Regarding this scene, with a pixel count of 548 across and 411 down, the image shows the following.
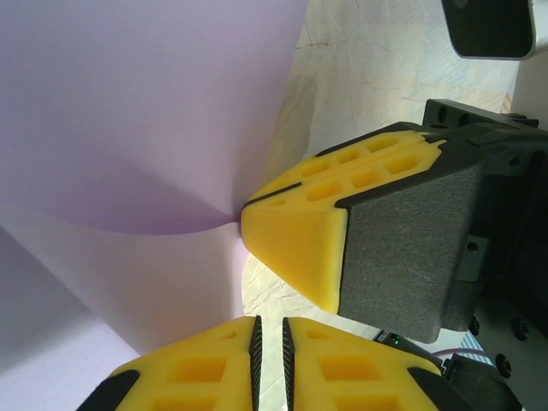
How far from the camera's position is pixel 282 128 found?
123mm

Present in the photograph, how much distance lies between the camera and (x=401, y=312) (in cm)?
9.9

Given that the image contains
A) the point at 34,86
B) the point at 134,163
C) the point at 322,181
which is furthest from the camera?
the point at 322,181

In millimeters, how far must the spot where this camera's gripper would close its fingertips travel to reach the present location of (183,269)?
37

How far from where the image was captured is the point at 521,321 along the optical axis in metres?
0.093

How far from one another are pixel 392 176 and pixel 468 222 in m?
0.022

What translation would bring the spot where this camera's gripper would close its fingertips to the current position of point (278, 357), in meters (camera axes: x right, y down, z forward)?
(0.005, 0.053, 0.103)

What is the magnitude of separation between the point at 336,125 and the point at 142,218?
9.7 centimetres

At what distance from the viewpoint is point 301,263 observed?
0.099m

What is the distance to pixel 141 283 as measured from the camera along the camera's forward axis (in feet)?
0.326

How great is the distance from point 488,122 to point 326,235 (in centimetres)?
7.0

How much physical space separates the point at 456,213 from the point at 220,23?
79mm

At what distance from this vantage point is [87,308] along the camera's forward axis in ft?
0.291

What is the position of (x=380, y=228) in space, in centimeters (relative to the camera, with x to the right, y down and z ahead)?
(2.9, 0.6, 8.7)

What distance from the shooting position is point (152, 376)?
0.062m

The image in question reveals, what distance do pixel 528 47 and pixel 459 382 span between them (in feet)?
1.175

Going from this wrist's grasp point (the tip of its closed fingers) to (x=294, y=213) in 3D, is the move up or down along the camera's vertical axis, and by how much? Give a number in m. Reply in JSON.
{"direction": "up", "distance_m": 0.033}

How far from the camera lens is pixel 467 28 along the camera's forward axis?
11.1 centimetres

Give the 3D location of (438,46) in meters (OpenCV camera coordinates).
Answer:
(0.109, -0.103, 0.213)

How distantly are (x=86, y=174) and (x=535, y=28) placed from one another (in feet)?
0.389

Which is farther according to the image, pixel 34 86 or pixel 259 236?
pixel 259 236

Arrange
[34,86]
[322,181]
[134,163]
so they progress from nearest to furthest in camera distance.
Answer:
[34,86] < [134,163] < [322,181]

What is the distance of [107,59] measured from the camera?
0.071 m

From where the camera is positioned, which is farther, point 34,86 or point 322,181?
point 322,181

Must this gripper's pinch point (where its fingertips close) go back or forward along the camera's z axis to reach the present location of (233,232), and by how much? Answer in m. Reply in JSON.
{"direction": "forward", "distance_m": 0.031}

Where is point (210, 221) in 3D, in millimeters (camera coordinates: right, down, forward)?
(-20, 5, 112)
